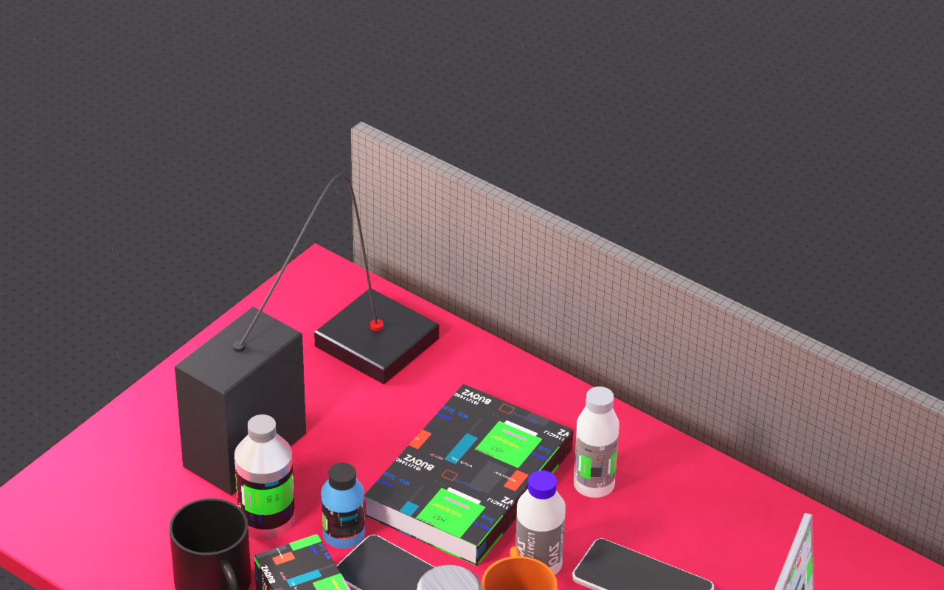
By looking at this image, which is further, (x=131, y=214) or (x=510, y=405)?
(x=131, y=214)

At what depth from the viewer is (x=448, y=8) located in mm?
4802

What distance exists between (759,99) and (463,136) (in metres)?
0.560

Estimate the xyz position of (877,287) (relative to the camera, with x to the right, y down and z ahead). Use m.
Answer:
(0.684, -0.012, 4.191)

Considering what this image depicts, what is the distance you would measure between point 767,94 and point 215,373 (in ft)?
6.973

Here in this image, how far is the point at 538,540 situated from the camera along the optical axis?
2.653 metres

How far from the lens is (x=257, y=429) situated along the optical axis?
8.710ft

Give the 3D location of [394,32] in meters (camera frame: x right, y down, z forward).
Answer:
(-0.147, -0.499, 4.737)

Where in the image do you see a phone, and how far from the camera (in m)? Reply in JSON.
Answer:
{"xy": [631, 571], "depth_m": 2.693}

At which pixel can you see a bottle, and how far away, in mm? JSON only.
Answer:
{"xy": [541, 521], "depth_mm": 2636}

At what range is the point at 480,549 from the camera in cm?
269.7

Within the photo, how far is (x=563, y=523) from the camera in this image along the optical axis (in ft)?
8.735

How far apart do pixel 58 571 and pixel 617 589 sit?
604mm

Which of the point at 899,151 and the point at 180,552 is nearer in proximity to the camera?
the point at 180,552

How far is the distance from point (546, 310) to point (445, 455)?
32.7cm

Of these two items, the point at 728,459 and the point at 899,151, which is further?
the point at 899,151

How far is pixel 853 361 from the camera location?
2785 mm

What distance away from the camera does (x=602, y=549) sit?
271.6 cm

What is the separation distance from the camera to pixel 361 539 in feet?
8.960
